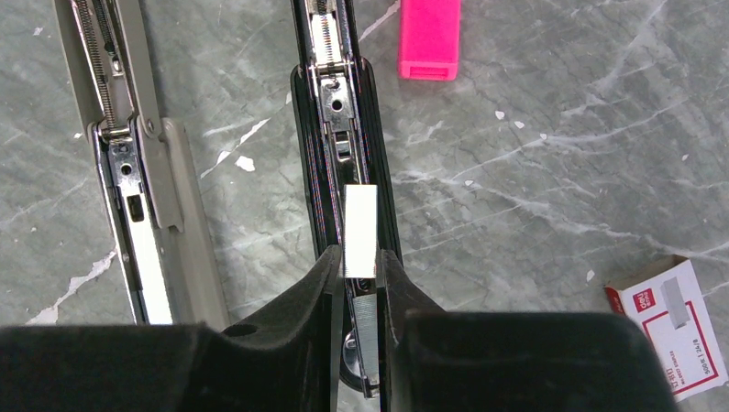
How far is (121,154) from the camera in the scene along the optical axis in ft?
0.52

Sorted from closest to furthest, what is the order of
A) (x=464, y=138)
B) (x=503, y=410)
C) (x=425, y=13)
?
(x=503, y=410)
(x=425, y=13)
(x=464, y=138)

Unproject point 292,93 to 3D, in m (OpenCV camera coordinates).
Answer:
(-0.032, -0.050, 0.177)

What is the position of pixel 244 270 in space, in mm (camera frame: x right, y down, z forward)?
(-57, 31, 191)

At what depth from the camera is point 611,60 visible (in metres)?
0.19

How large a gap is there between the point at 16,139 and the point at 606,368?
9.30 inches

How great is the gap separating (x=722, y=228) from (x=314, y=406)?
0.23 metres

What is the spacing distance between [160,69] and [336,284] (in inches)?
5.41

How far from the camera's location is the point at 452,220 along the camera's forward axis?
19.1cm

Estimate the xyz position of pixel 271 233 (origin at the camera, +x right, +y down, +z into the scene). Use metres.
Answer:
(-0.044, 0.013, 0.189)

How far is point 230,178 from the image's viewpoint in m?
0.19

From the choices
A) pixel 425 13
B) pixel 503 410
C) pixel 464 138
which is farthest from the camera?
pixel 464 138

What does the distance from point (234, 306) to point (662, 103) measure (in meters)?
0.23

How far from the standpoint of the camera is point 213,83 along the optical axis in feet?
0.60

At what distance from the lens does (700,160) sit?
19.2 cm

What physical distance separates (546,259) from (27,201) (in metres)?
0.25

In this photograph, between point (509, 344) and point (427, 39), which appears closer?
point (509, 344)

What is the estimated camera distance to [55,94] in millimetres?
181

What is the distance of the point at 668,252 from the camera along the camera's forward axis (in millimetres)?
196

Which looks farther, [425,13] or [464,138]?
[464,138]

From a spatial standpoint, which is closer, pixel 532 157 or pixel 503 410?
pixel 503 410

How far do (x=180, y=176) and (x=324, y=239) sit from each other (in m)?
0.07

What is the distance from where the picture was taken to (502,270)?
7.65 inches
